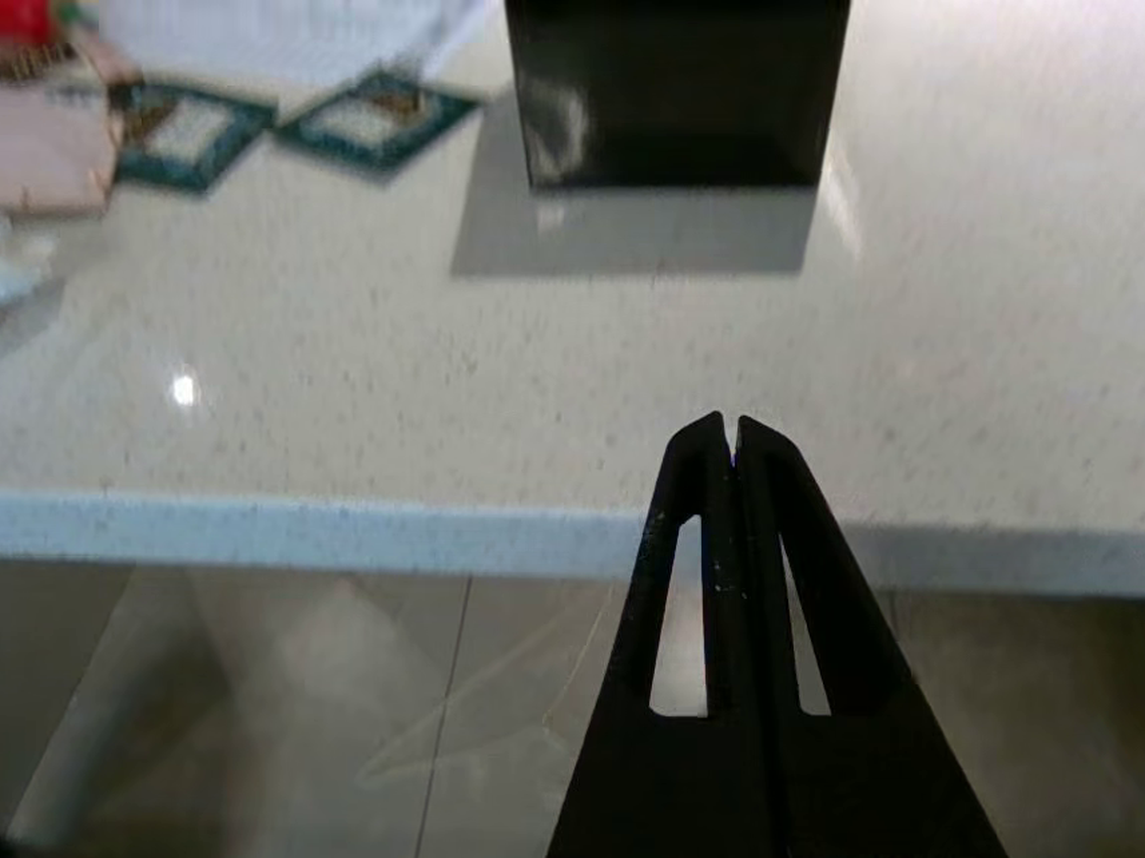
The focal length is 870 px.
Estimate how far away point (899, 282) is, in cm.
34.6
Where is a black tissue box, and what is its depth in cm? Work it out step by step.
Pixel: (675, 88)
Endpoints: (517, 94), (834, 94)
Apparent size = 834 - 517 = 317 px
Real size ≈ 12.7 cm
Distance from the camera = focal length × real size / apparent size = 870 × 12.7 / 317 = 34.9 cm
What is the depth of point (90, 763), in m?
1.072
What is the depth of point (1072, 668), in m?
1.109
